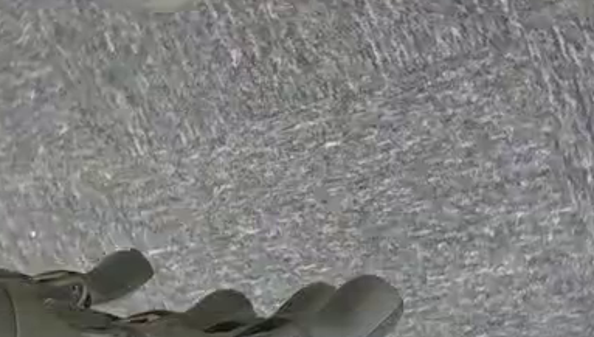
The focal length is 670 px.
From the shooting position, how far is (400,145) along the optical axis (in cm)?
71.7

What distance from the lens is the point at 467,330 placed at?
791 mm

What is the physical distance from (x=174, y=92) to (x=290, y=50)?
152 millimetres

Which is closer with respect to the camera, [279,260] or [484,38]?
[484,38]

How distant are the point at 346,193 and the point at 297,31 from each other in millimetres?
188

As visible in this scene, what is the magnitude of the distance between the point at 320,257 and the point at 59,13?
42.4 cm

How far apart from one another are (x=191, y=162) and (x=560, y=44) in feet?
1.360

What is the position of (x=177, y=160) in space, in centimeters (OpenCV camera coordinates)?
(-14.7, -0.9, 80.8)

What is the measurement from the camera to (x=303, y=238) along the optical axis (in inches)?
31.61

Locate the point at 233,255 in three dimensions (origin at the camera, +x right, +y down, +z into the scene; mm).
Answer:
(-82, 109, 843)

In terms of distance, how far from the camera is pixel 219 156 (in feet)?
2.582

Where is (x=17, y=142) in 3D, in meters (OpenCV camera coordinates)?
(-0.378, -0.036, 0.869)

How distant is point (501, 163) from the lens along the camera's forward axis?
0.696 meters

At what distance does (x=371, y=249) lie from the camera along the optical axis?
781mm

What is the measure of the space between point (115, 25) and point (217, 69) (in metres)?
0.134

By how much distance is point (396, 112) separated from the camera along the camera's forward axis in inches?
27.68

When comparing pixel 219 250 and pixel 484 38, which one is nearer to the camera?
pixel 484 38

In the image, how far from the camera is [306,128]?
739mm

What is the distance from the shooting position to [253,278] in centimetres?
85.1

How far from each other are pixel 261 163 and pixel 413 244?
0.628 feet
